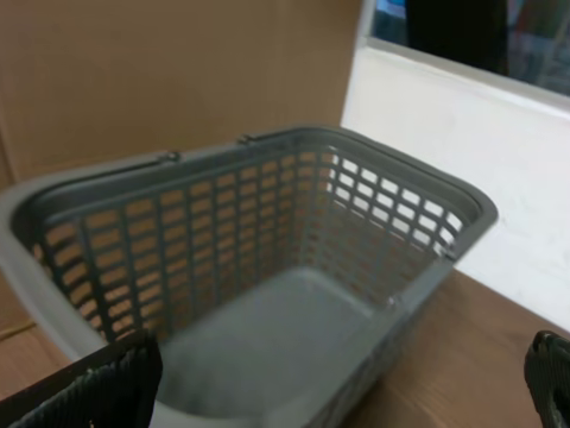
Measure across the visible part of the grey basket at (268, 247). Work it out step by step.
Physical size: about 30.7 cm
Edges: (9, 281), (445, 276)
Size in pixels = sqrt((445 - 9)^2 + (281 - 276)^2) = 436 px
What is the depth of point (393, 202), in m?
0.542
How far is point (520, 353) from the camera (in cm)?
63.7
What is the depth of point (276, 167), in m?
0.538
